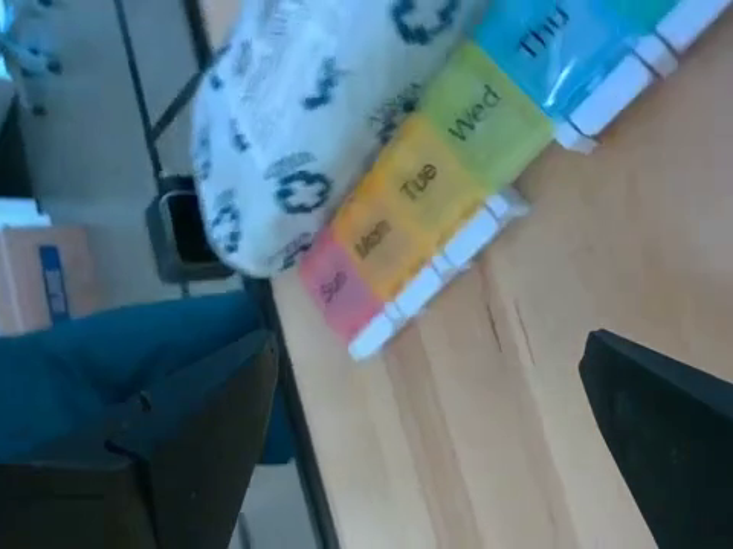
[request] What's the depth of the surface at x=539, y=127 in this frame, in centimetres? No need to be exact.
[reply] I'd say 17 centimetres.
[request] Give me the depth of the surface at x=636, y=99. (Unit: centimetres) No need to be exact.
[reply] 16 centimetres.
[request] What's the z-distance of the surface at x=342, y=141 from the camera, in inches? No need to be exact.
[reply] About 8 inches.
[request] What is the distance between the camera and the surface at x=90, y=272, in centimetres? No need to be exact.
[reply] That's 235 centimetres.
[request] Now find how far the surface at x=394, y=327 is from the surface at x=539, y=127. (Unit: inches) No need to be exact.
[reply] That's roughly 4 inches.
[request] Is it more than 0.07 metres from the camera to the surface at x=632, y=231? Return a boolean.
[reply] True
